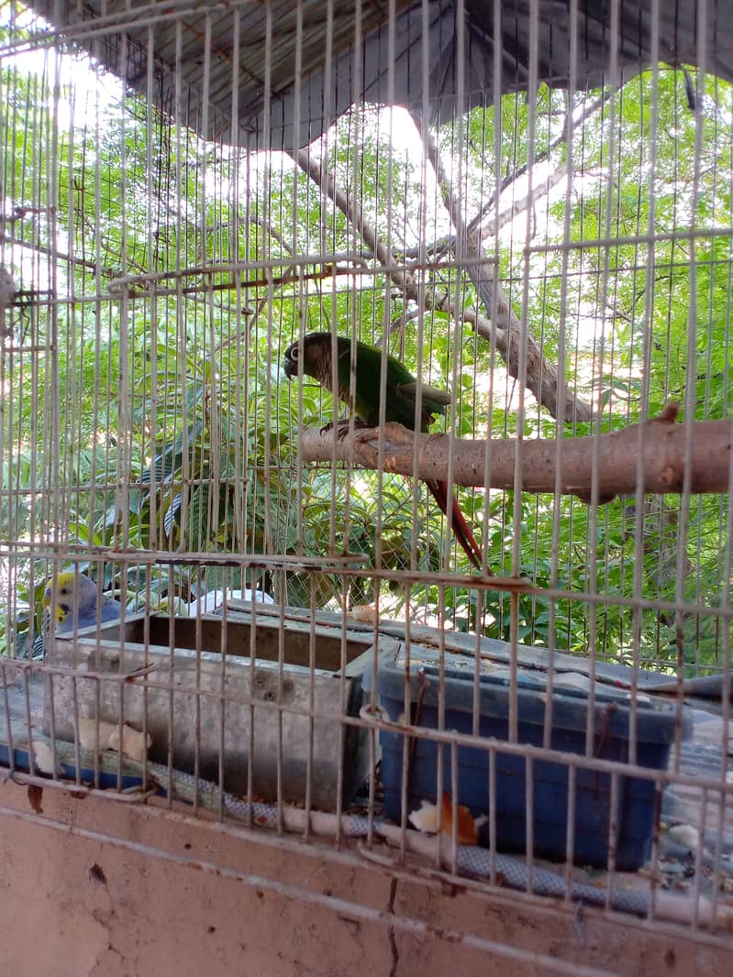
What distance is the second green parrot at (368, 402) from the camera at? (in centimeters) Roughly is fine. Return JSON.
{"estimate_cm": 72}
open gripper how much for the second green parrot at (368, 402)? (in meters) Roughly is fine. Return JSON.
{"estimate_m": 0.06}
